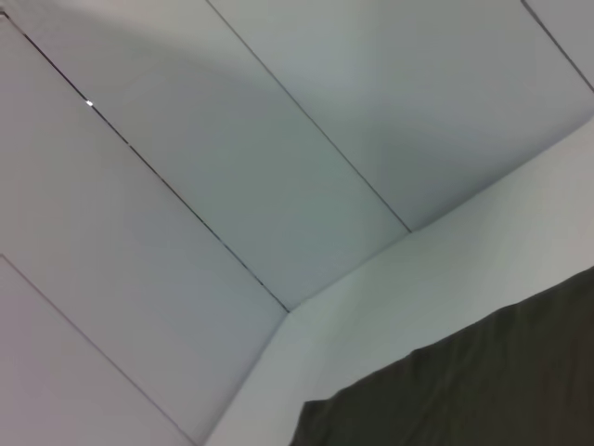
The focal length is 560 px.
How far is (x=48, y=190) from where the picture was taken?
1061 millimetres

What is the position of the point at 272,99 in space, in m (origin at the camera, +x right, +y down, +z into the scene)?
(-0.055, -0.234, 1.037)

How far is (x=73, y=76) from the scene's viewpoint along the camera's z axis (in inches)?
44.74

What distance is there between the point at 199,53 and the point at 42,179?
376mm

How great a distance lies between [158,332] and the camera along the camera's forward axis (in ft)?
3.527

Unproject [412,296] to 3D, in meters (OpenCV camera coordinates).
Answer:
(0.167, 0.106, 0.852)

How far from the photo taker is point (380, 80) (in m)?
0.953

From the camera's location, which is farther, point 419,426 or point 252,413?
point 252,413

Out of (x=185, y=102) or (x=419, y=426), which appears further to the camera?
(x=185, y=102)

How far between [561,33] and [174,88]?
67.5cm

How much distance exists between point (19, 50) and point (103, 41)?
0.635 ft

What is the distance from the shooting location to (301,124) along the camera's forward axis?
104.2 cm

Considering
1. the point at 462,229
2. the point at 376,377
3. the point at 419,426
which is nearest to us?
the point at 419,426

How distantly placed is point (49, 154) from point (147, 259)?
0.889 ft

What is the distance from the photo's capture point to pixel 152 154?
1.168 m

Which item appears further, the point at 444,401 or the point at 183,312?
the point at 183,312

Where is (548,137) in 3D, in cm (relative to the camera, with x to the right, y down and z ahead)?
(39.3, -14.4, 90.7)

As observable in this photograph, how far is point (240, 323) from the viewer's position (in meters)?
1.183

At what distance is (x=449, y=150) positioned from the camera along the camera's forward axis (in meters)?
0.974

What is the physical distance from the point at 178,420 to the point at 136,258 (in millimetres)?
316

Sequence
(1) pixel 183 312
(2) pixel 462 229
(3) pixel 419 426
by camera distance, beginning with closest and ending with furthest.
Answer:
(3) pixel 419 426
(2) pixel 462 229
(1) pixel 183 312

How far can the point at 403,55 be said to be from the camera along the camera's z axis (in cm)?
91.9

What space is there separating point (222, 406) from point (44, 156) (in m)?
0.586
